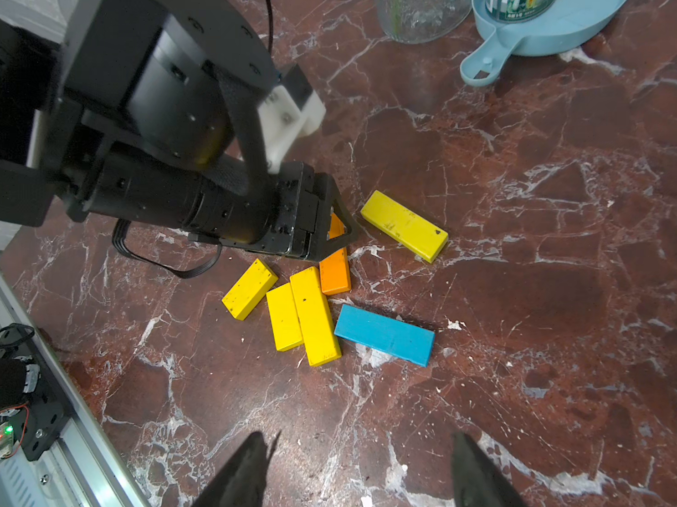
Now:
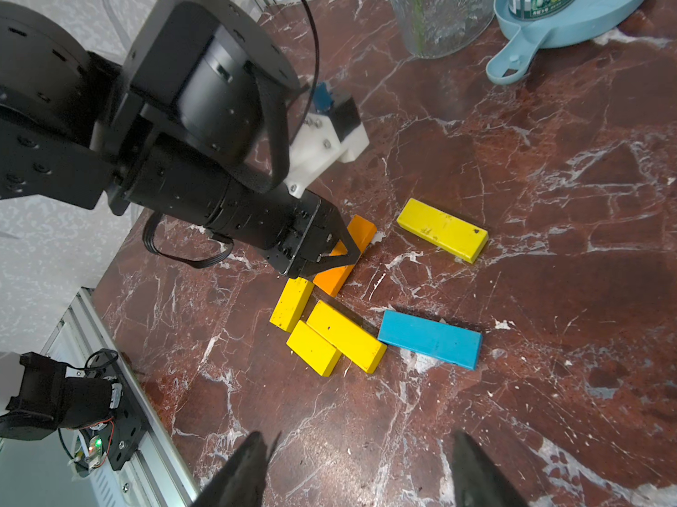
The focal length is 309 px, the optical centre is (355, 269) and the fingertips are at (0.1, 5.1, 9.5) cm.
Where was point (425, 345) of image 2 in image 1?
[381, 342]
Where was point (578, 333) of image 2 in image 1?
[520, 337]
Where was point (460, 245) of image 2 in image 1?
[421, 244]
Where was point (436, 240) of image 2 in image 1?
[398, 236]
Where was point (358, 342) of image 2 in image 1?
[319, 335]
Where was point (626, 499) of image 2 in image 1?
[545, 485]
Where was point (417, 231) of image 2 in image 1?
[381, 225]
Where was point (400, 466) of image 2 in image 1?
[349, 457]
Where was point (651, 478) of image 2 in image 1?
[567, 467]
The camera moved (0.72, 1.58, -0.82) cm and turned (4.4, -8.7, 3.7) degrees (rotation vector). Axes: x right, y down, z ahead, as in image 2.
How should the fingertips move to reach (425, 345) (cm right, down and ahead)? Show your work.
Match in image 1: (381, 342)
Lens distortion: small
Corrected for the turn = (381, 342) rotated by (-4.4, 8.7, -3.7) degrees = (436, 366)
Disparity in y = 366 - 345 = 21 px
Pixels from centre = 366 - 269 = 97 px
Depth = (focal length * move down - pixels from centre * move ahead) / disparity = (309 * 1.58 - 97 * (-0.82)) / 21 = (488.22 - (-79.54)) / 21 = 567.76 / 21 = 27.0 cm
Right of the camera ~ 6.1 cm
Down from the camera ~ 6.3 cm
Offset = (right, down, depth) - fingertips = (6.1, 6.3, 27.0) - (0.1, 5.1, 9.5) = (6.0, 1.2, 17.5) cm
Between the fingers? no
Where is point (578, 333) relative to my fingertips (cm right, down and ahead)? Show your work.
Match in image 1: (520, 337)
Lens distortion: small
Corrected for the turn = (520, 337) rotated by (-4.4, 8.7, -3.7) degrees = (596, 357)
Disparity in y = 357 - 333 = 24 px
Pixels from centre = 357 - 269 = 88 px
Depth = (focal length * move down - pixels from centre * move ahead) / disparity = (309 * 1.58 - 88 * (-0.82)) / 24 = (488.22 - (-72.16)) / 24 = 560.38 / 24 = 23.3 cm
Right of the camera ~ 16.9 cm
Down from the camera ~ 4.6 cm
Offset = (right, down, depth) - fingertips = (16.9, 4.6, 23.3) - (0.1, 5.1, 9.5) = (16.8, -0.5, 13.8) cm
Between the fingers? no
